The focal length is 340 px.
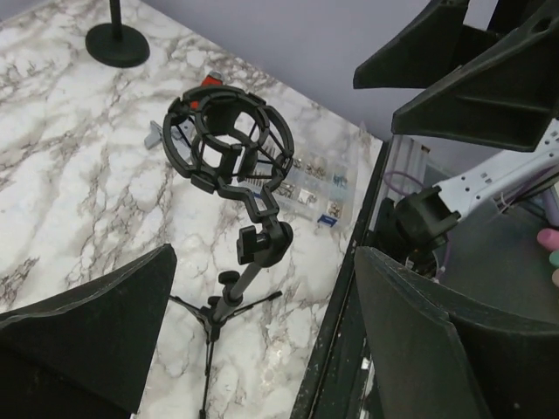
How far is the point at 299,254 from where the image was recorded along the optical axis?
1.820 ft

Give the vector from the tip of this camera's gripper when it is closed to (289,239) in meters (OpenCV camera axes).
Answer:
(0.011, -0.002, 0.066)

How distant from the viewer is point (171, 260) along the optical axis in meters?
0.145

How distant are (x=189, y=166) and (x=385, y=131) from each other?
0.667 m

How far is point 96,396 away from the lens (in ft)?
0.276

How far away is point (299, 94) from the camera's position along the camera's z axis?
0.754m

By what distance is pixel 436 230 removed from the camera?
48.8 cm

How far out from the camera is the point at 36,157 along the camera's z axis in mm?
489

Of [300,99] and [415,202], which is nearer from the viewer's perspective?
[415,202]

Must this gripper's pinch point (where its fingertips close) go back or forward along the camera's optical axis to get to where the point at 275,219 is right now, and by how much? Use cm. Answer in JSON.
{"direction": "forward", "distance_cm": 6.9}

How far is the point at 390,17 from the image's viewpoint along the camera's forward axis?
0.621 meters

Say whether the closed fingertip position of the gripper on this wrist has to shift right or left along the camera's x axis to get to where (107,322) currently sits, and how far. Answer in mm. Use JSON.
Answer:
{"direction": "left", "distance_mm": 40}

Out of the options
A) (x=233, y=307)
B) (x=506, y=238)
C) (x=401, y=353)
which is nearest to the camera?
(x=401, y=353)

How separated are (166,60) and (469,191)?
0.595 m

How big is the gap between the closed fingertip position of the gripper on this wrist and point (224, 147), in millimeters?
101

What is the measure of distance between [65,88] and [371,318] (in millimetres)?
638

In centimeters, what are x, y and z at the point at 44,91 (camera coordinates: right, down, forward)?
(-38.3, -19.8, 54.7)

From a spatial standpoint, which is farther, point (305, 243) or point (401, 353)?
point (305, 243)

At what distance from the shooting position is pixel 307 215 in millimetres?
593

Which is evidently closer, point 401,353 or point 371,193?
point 401,353

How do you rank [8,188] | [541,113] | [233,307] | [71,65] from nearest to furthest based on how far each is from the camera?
[541,113] → [233,307] → [8,188] → [71,65]

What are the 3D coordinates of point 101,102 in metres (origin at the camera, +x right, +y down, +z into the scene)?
(-0.304, -0.188, 0.573)

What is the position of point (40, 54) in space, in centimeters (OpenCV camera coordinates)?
(-41.4, -27.3, 58.0)

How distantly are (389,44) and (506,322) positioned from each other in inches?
9.88

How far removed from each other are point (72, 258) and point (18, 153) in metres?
0.185

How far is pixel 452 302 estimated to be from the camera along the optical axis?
8.6 cm

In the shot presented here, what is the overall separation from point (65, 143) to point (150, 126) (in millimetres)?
130
